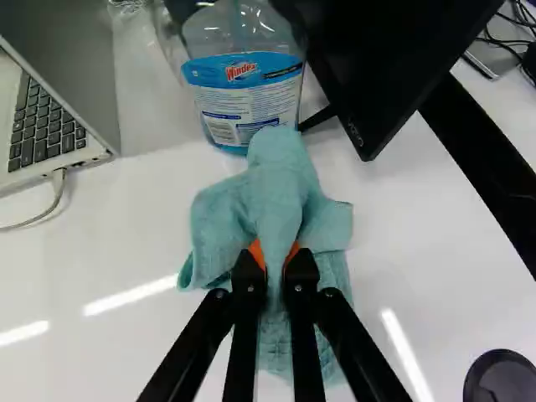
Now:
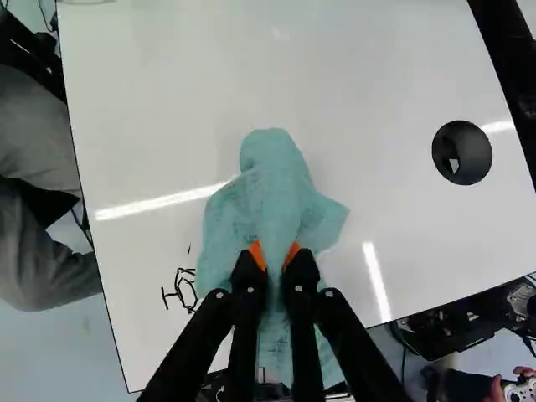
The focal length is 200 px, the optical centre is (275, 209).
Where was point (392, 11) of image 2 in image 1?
[366, 202]
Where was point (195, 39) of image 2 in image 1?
[115, 281]
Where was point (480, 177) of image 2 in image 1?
out of view
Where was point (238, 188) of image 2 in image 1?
moved
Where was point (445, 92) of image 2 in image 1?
[463, 309]
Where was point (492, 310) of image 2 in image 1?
out of view
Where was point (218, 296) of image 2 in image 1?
on the gripper
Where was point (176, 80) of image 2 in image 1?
[85, 348]
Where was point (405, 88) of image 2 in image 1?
[406, 314]
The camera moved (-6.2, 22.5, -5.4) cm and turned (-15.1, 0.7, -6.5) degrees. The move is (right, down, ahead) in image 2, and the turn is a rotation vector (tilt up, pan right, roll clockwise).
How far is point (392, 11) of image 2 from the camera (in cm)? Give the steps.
In image 1: (366, 202)
Lens distortion: too large to triangulate
Depth: about 27.3 cm
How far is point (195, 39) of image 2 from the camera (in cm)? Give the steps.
In image 1: (115, 281)
Lens distortion: small
With the camera's turn undone = (115, 281) rotated by (15.1, -0.7, 6.5) degrees = (114, 208)
Shift in y = 208 - 39 = 169 px
Pixels from centre = 208 - 209 = -1 px
Depth = (focal length * move down - pixels from centre * move ahead) / shift = (200 * 22.5 - (-1) * (-5.4)) / 169 = (4500 - 5.4) / 169 = 4494.6 / 169 = 26.6 cm
